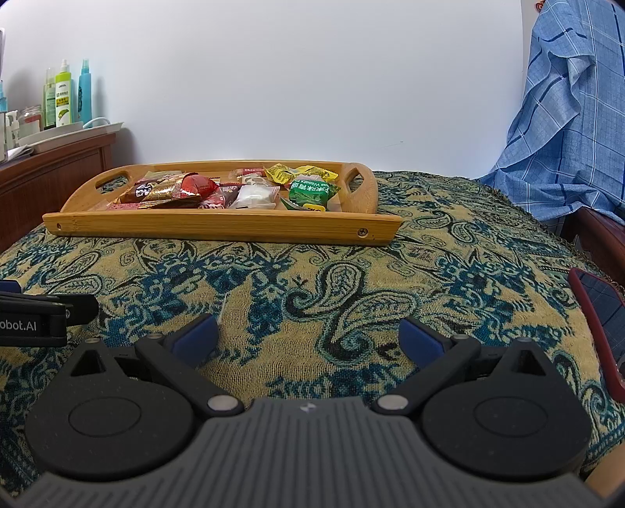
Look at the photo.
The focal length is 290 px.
The camera sees the point at column 375, row 164 at a depth of 644mm.
The camera is separated from the point at column 124, row 283 by 176mm.
The z-distance from the camera to the point at column 400, row 459 is 39mm.
The camera sees the point at column 253, row 9 at a depth of 479mm.
Looking at the point at column 159, row 216 and the point at column 471, row 229, the camera sits closer to the point at column 159, row 216.
Relative to the camera, the point at column 471, row 25 sits at a depth of 465mm.
